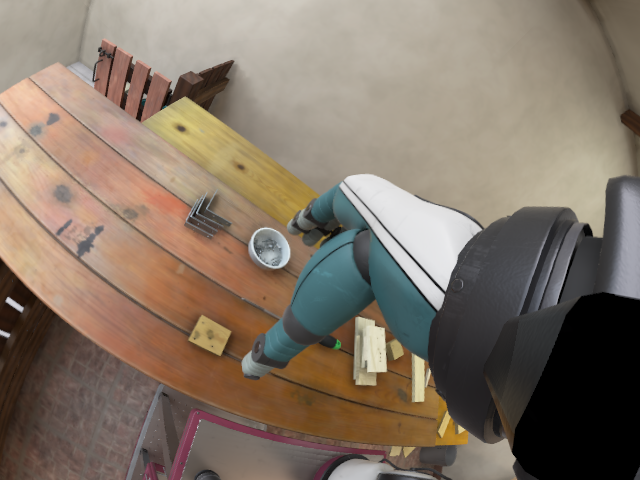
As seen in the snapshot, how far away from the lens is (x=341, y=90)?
1226 mm

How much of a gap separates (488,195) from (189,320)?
5.768ft

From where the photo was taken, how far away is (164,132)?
632 mm

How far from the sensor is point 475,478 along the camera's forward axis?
49.83 inches

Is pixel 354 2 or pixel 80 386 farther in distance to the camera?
pixel 354 2

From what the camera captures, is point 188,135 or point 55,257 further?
point 188,135

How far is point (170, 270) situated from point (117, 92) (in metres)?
1.071

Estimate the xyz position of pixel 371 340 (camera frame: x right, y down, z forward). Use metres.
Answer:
(0.121, 0.237, 0.575)

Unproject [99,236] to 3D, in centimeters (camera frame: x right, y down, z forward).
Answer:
(-38.7, -0.6, 34.3)

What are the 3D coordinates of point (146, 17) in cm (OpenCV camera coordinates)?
(-109.5, -140.5, 94.6)

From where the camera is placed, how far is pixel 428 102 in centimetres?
115.9

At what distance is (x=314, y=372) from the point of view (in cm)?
50.4

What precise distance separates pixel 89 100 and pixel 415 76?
1.343 metres

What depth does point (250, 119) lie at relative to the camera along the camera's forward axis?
1.450m

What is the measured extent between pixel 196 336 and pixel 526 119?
172.8 cm

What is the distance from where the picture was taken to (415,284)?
63 millimetres

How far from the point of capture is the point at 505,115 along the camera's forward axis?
1063 mm

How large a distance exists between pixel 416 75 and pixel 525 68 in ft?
2.044

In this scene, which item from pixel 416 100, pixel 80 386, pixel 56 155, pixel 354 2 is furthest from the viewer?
pixel 416 100

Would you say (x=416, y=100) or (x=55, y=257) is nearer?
(x=55, y=257)

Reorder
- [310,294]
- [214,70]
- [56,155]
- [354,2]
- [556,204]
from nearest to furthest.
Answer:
[310,294], [56,155], [354,2], [214,70], [556,204]

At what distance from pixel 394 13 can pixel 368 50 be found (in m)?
0.243

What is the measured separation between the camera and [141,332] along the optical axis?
0.333m
